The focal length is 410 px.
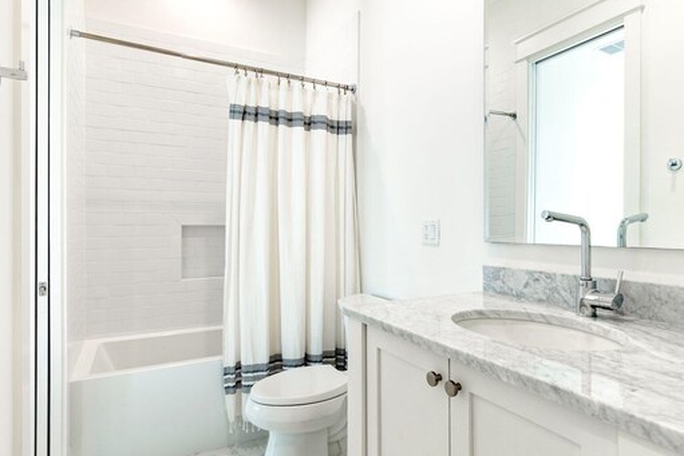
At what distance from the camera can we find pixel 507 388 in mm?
670

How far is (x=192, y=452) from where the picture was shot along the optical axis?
80.6 inches

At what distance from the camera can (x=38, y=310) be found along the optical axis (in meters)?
1.71

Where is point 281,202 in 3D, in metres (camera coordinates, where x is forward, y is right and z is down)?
(2.13, -0.30, -0.13)

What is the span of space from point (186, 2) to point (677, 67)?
9.18ft

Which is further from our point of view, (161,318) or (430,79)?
(161,318)

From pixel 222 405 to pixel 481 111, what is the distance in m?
1.84

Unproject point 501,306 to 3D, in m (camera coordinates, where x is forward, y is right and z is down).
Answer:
(1.13, 0.46, 0.23)

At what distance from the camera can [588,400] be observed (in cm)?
51

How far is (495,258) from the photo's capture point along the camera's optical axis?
136cm

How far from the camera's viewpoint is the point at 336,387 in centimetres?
177

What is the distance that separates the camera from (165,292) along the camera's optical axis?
105 inches

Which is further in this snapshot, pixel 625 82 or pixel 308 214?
pixel 308 214

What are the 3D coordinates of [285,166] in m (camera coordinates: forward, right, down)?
(2.14, -0.28, -0.31)

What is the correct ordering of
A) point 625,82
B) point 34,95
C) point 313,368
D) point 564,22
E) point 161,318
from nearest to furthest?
point 625,82 → point 564,22 → point 34,95 → point 313,368 → point 161,318

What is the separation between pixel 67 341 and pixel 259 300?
0.79m

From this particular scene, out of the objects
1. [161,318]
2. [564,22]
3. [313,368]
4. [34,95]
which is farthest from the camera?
[161,318]

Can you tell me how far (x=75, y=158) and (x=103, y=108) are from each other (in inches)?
22.6

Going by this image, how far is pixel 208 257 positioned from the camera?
9.13 ft

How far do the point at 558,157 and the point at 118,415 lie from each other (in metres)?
2.12

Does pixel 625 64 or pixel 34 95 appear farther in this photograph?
pixel 34 95

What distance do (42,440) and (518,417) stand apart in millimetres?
1863

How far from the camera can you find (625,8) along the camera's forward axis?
100 centimetres
